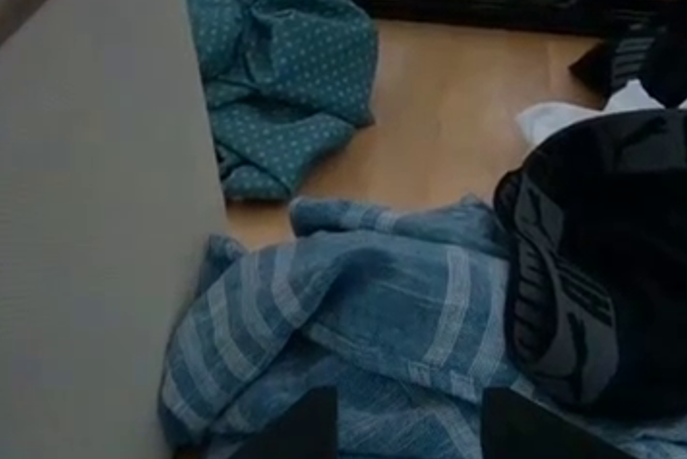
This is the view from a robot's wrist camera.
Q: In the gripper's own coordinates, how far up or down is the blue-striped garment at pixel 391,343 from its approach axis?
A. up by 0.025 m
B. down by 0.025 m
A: B
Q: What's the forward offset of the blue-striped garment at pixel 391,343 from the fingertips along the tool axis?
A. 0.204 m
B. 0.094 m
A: B
